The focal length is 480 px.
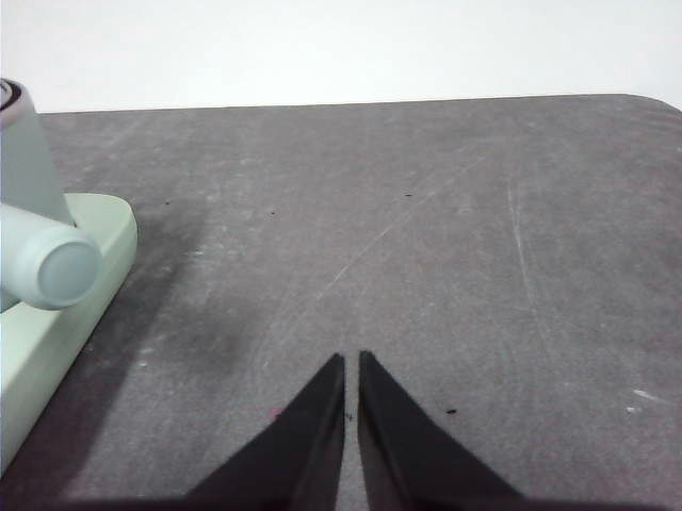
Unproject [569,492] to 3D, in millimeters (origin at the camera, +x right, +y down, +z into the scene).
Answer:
(96, 104, 210)

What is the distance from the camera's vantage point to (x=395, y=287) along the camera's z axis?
1.087 ft

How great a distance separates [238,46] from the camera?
2.104 feet

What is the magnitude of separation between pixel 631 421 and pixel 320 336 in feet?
0.56

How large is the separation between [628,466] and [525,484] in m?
0.05

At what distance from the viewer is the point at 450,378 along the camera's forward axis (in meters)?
0.26

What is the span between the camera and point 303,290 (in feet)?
1.09

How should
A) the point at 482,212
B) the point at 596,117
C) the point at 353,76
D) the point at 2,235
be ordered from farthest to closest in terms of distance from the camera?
the point at 353,76, the point at 596,117, the point at 482,212, the point at 2,235

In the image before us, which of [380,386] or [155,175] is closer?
[380,386]

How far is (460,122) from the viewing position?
603 millimetres

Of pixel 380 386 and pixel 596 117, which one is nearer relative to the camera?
pixel 380 386

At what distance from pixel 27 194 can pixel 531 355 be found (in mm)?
280

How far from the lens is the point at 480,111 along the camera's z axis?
2.088 feet

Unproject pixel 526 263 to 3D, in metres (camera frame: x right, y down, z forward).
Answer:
(0.129, 0.007, 0.351)

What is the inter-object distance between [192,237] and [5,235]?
222mm

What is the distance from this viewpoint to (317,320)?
305 mm

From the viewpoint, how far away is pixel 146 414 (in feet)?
0.82
